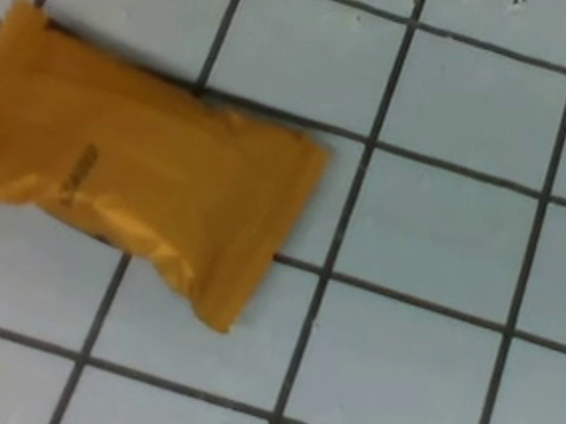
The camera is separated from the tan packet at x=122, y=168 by 0.29 m.
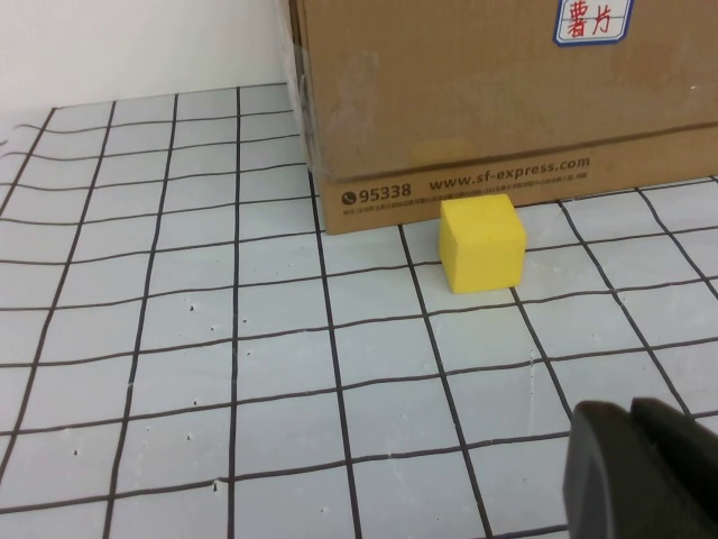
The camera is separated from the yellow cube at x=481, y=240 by 0.35 m.
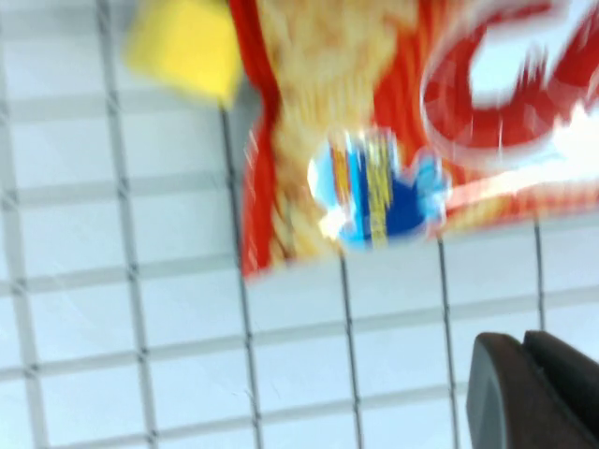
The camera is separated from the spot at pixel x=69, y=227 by 0.25 m.
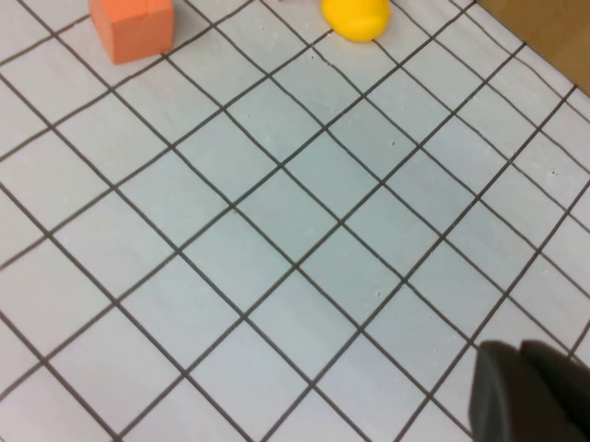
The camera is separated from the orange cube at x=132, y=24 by 0.30 m.
